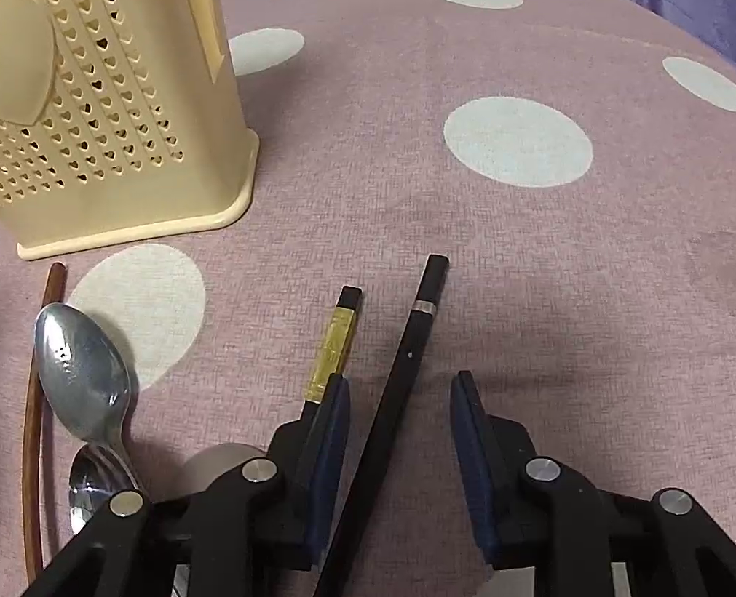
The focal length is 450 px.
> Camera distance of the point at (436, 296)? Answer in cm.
Around 14.7 centimetres.
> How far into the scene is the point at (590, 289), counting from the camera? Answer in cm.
Its depth is about 14.5 centimetres.
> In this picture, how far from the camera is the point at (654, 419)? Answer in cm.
The point at (654, 419) sits about 11.8 centimetres away.
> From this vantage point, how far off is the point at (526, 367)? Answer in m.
0.133 metres.
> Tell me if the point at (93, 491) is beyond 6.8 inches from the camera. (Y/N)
N
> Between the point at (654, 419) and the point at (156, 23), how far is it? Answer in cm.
Approximately 19.3 centimetres.
